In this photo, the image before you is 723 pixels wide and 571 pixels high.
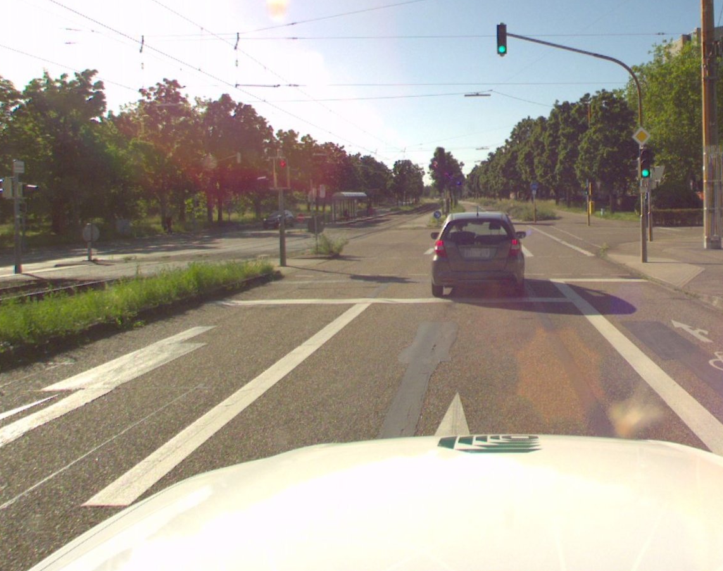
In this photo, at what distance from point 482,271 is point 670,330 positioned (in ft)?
11.4

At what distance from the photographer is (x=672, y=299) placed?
32.0 feet

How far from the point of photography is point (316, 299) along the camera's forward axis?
11.3 metres

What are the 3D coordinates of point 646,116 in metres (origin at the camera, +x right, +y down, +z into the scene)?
(26.69, -15.41, 52.11)

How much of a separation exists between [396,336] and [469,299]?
3.12 meters

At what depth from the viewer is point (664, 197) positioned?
43.4 metres

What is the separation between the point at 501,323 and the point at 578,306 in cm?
190

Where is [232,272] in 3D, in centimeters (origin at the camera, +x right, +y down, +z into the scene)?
(-245, -32, 1333)

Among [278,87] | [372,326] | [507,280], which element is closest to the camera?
[372,326]

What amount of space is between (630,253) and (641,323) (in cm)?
1225

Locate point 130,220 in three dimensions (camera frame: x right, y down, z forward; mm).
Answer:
(-20331, -6237, 61394)

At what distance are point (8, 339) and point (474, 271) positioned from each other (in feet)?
20.5

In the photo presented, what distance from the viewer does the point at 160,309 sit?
10.3 meters

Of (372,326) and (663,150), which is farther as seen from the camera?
(663,150)

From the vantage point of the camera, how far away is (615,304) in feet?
30.5

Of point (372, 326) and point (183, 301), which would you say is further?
point (183, 301)

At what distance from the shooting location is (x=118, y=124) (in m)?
48.1

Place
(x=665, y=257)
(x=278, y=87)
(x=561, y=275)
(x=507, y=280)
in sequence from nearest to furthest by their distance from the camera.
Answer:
(x=507, y=280) < (x=561, y=275) < (x=665, y=257) < (x=278, y=87)

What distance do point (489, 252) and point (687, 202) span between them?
141 feet

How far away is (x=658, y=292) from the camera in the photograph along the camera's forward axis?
419 inches

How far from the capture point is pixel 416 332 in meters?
8.06

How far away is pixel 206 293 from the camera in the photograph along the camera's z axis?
1186 cm
